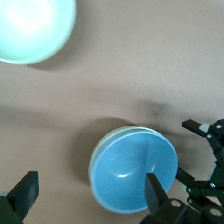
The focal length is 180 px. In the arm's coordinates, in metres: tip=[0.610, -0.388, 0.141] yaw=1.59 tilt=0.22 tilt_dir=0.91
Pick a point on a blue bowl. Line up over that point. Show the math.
Blue bowl: pixel (134, 170)
Where the gripper would land: (82, 132)
Offset right in the picture ≈ 0.088 m
Offset up in the picture ≈ -0.072 m
Picture right, in the arm's axes = (cos(yaw), sin(yaw)) = (cos(1.59), sin(1.59)) = (-0.019, 1.000)
Picture up, in the arm's axes = (-sin(yaw), cos(yaw)) = (-1.000, -0.019)
Move = offset right · picture right + offset up · picture up = 0.088 · (-0.019, 1.000) + (-0.072) · (-1.000, -0.019) = (0.070, 0.089) m
Target = tip + move = (0.610, -0.388) + (0.070, 0.089) = (0.680, -0.299) m
Distance to move = √(0.070² + 0.089²) = 0.113 m
Lined up before moving (within 0.02 m)? 0.113 ≥ 0.02, so no
